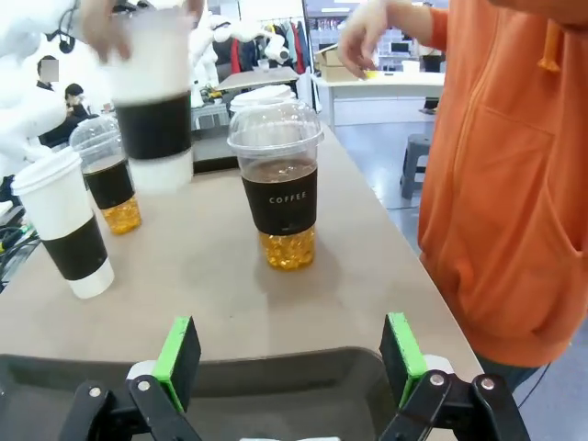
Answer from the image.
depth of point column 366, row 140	3.602 m
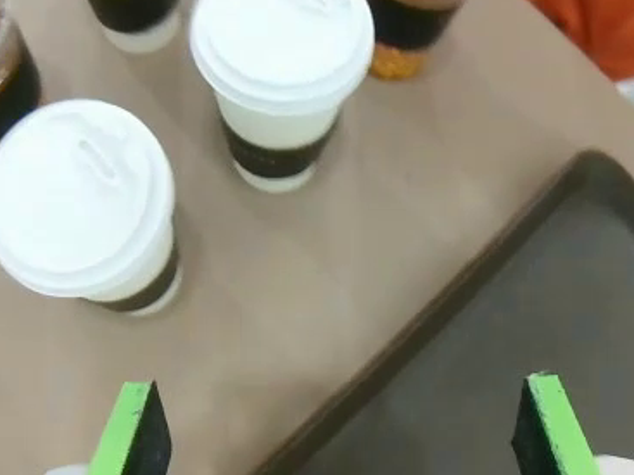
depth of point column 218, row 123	0.452 m
